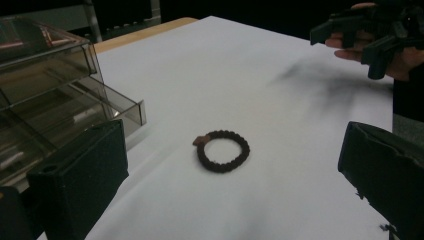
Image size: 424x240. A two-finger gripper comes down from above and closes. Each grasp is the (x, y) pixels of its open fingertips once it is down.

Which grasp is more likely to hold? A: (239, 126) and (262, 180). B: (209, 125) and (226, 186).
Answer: B

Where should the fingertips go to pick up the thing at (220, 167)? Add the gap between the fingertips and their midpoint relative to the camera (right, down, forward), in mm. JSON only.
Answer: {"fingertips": [[204, 179], [233, 127]], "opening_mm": 86, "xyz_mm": [10, 35, 250]}

